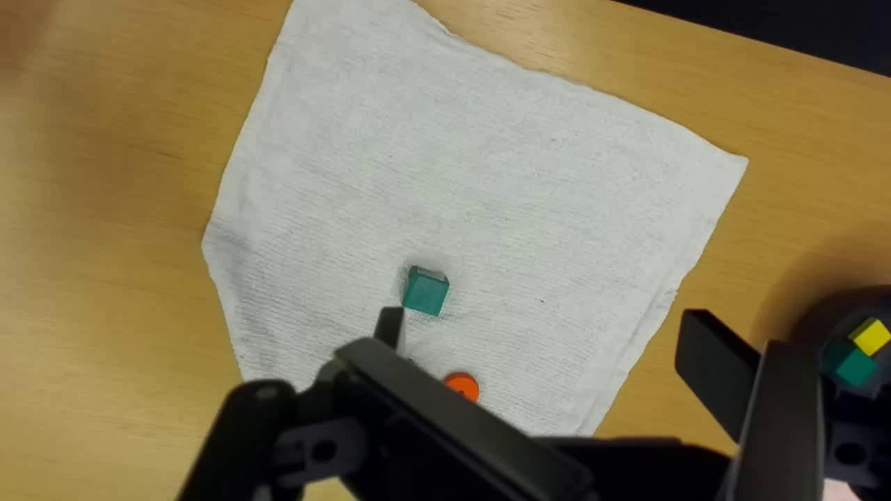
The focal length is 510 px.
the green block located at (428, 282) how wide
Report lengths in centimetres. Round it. Probably around 3cm.
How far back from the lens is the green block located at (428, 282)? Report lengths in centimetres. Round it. About 44cm from the camera.
